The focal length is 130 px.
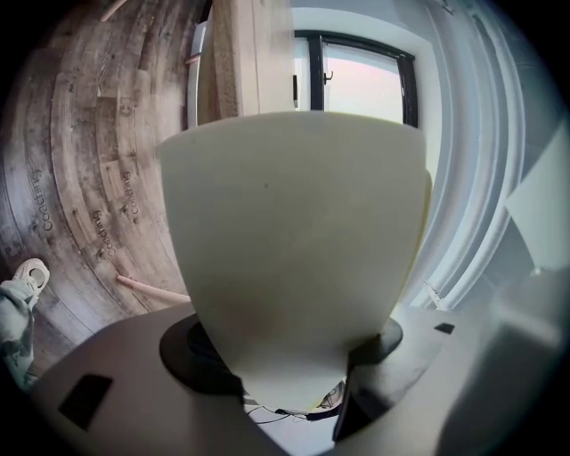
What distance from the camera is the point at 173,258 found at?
0.70m

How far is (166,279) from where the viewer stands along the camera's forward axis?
25.77 inches

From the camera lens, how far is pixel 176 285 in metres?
0.73
